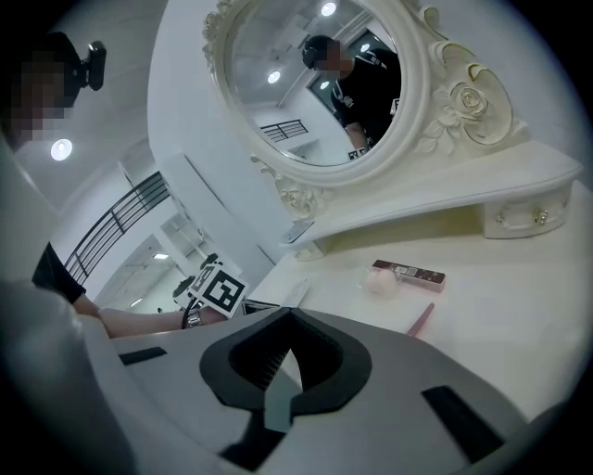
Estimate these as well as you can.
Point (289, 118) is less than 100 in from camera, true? Nope
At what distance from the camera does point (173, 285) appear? 3101 mm or so.
